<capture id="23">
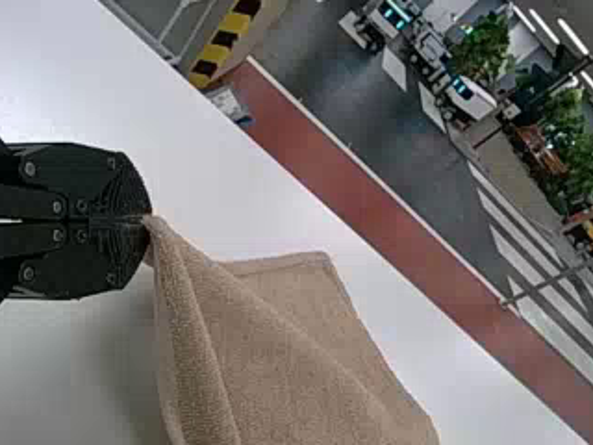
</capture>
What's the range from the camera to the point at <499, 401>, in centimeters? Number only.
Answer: 53.3
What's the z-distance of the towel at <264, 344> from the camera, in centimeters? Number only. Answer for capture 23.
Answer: 29.9
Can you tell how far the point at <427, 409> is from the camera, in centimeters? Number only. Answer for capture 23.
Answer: 42.0
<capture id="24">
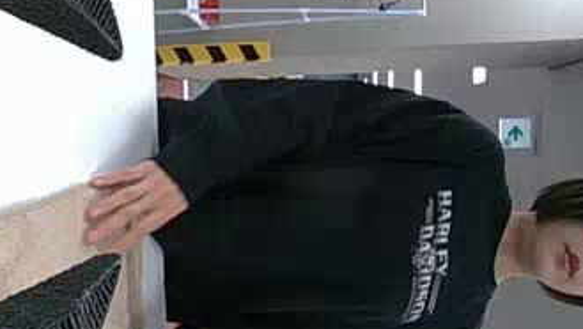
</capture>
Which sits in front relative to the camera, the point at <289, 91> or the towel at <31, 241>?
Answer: towel at <31, 241>
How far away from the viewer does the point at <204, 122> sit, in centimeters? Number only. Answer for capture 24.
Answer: 53.3
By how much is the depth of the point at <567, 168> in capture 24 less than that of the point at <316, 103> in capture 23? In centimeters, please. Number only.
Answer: 68.3
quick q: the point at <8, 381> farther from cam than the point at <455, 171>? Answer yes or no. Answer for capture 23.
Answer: No.
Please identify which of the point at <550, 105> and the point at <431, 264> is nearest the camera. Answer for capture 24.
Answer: point at <431, 264>
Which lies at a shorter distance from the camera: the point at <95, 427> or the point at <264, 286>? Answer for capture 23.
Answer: point at <95, 427>
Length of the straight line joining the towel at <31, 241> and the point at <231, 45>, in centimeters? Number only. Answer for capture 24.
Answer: 191.8
